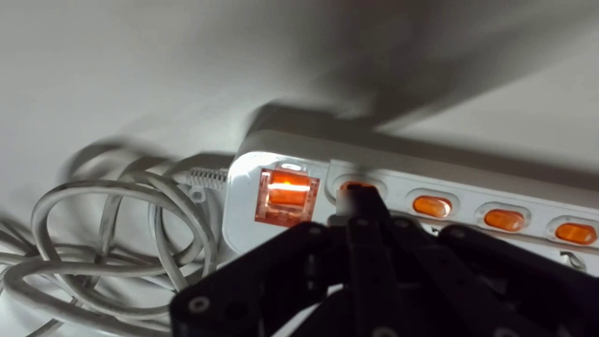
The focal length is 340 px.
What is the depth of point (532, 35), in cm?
18.7
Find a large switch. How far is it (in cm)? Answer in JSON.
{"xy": [288, 196], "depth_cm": 19.0}
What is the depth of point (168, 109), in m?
0.213
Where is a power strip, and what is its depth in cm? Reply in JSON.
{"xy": [398, 164], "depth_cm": 19.3}
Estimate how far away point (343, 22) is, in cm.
18.8
